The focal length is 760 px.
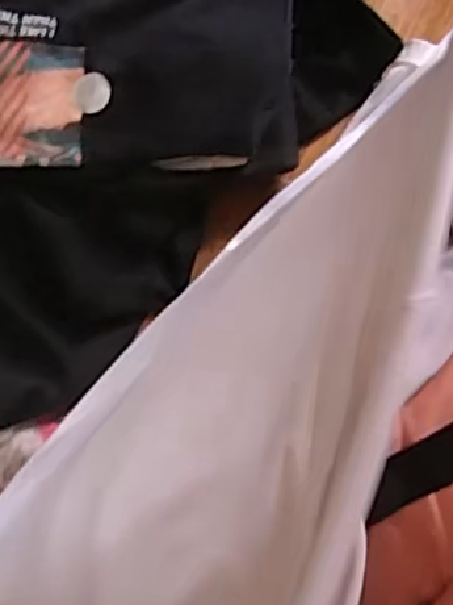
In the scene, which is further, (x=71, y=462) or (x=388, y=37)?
(x=388, y=37)

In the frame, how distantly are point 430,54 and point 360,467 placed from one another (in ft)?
1.052

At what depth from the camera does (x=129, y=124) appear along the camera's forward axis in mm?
507

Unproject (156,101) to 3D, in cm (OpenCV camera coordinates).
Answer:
(-4.7, -13.6, 50.7)

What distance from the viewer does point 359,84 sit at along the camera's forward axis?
55.7 centimetres

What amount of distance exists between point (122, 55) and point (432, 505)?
0.333 metres

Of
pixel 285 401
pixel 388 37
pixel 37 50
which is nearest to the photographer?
pixel 285 401

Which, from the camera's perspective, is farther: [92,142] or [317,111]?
[317,111]

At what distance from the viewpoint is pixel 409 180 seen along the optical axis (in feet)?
1.299

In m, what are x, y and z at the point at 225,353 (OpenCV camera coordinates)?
(0.000, 0.026, 0.417)

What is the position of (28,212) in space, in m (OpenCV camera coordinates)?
(-0.133, -0.061, 0.517)

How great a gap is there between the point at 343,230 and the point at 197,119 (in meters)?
0.157

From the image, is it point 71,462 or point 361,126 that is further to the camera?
point 361,126

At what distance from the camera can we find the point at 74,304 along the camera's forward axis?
50.6 centimetres

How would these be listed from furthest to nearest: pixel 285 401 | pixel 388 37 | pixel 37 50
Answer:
1. pixel 388 37
2. pixel 37 50
3. pixel 285 401

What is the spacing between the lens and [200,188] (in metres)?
0.517

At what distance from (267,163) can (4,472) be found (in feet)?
0.842

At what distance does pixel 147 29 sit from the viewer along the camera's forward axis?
1.631 ft

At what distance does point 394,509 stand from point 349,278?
117mm

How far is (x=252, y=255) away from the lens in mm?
430

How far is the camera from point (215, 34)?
50.1 centimetres

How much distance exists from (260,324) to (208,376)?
0.039 m

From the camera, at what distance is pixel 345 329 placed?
1.322 ft
